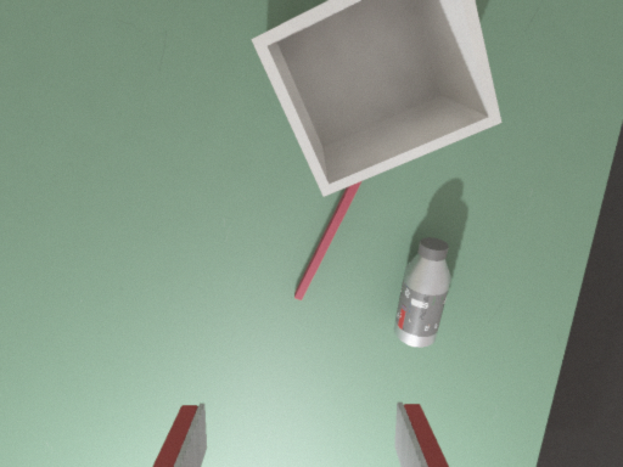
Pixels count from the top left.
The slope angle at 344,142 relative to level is 88 degrees.
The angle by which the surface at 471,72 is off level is 90 degrees.
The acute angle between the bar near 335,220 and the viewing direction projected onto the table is 25 degrees.
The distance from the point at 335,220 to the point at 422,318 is 147 mm.
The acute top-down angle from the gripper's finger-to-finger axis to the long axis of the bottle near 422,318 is 88 degrees.
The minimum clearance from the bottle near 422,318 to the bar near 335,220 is 87 mm.
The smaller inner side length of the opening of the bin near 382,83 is 104 mm.
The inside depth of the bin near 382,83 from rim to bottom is 109 mm.
